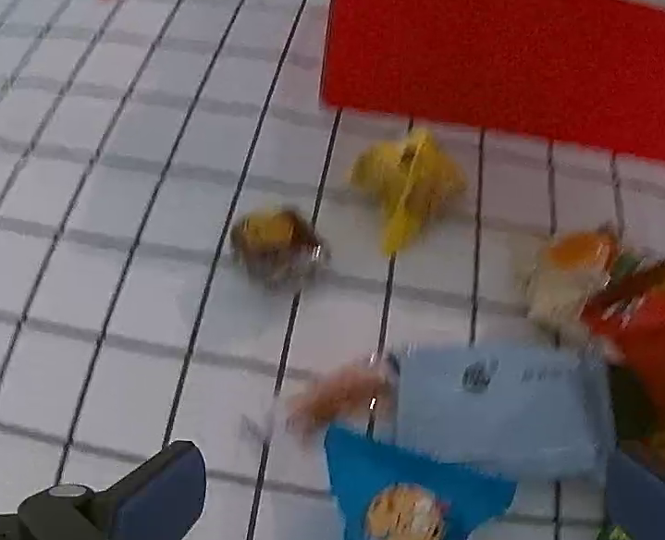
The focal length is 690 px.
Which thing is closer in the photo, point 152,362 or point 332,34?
point 152,362

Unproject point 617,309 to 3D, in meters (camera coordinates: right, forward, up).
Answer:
(0.103, 0.237, -0.014)

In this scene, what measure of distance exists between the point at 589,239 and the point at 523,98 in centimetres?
9.1

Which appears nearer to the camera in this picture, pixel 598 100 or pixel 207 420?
pixel 207 420

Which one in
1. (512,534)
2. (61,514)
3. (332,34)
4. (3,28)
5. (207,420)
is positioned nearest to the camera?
(61,514)

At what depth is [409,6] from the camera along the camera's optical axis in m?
0.298

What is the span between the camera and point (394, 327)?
29.3cm

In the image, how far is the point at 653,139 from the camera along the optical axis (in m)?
0.349

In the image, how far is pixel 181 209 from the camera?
31.9 centimetres

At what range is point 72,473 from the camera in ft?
0.805

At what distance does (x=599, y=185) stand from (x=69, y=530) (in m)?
0.334

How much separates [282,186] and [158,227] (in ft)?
0.206

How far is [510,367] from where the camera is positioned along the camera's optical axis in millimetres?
266

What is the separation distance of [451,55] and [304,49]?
0.105 m

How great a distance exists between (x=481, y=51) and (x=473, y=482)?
0.201 meters

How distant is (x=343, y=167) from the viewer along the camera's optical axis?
34.1 centimetres

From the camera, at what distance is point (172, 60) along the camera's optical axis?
378 millimetres

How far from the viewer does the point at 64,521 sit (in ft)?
0.276

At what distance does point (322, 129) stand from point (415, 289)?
104mm

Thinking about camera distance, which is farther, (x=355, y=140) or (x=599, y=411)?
(x=355, y=140)

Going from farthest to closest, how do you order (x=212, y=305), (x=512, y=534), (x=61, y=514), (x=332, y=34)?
(x=332, y=34) > (x=212, y=305) > (x=512, y=534) > (x=61, y=514)

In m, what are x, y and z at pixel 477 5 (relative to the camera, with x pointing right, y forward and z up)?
(0.063, 0.290, 0.119)

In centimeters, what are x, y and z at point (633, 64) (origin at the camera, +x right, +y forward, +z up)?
(14.4, 30.4, 10.2)
